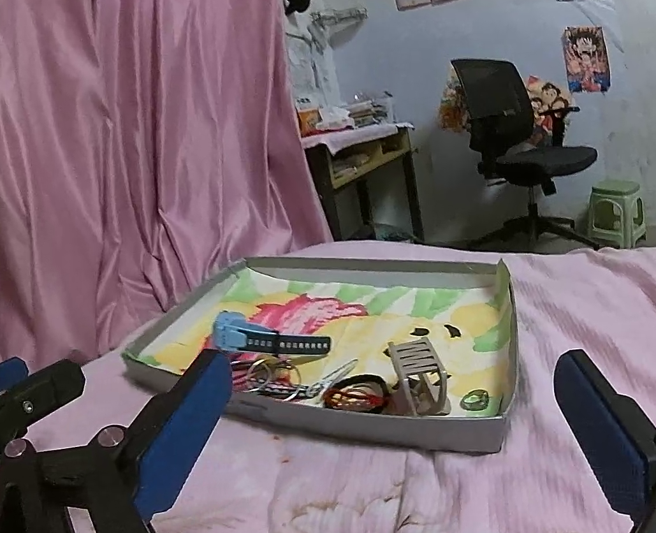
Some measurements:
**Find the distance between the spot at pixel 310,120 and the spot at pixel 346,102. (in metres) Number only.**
0.59

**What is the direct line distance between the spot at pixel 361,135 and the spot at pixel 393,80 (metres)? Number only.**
0.96

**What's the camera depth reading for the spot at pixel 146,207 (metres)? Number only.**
0.90

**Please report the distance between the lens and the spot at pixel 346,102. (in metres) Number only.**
2.09

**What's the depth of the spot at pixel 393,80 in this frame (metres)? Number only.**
1.98

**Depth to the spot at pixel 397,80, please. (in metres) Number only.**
1.97

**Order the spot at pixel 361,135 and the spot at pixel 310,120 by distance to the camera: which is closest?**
spot at pixel 361,135

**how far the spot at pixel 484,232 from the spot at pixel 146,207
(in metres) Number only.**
1.78

